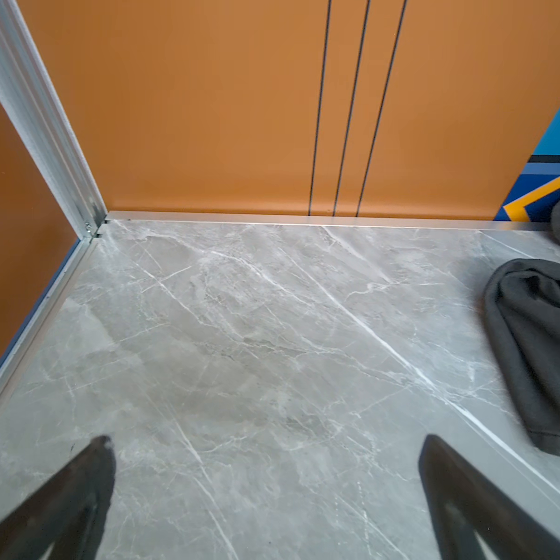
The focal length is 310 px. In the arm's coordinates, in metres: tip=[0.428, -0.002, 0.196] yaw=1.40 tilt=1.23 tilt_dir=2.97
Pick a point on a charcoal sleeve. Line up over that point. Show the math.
Charcoal sleeve: at (558, 368)
Where the gripper would land: (267, 538)
Offset right in the picture ~ 0.253 m
Offset up in the picture ~ 0.102 m
Picture right, in the arm's axes = (cos(yaw), sin(yaw)) = (cos(1.40), sin(1.40)) = (0.170, 0.985)
Picture up, in the arm's axes = (-sin(yaw), cos(yaw)) = (-0.985, 0.170)
Move = offset right * picture right + offset up * picture up = 0.253 * (0.170, 0.985) + 0.102 * (-0.985, 0.170) = (-0.057, 0.267) m
Target = tip + move = (0.428, -0.002) + (-0.057, 0.267) = (0.371, 0.265) m
Distance to move = sqrt((-0.057)**2 + 0.267**2) = 0.273 m
Lined up already (within 0.02 m)? 0.273 >= 0.02, so no
